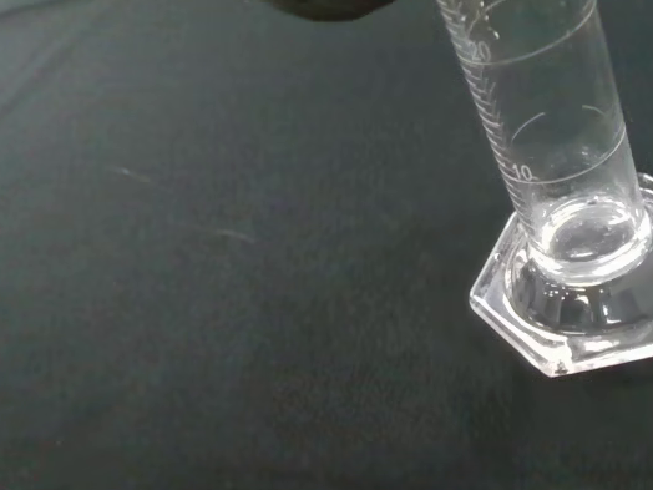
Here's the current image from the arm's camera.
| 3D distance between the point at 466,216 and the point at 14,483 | 0.165 meters |
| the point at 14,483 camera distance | 0.241 meters |
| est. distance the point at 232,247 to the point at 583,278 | 0.137 meters |
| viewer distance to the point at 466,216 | 0.246 meters |
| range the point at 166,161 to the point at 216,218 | 0.062 meters |
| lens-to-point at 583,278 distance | 0.189 meters |
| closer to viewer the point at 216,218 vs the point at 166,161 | the point at 216,218 |
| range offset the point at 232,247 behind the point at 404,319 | 0.059 meters |
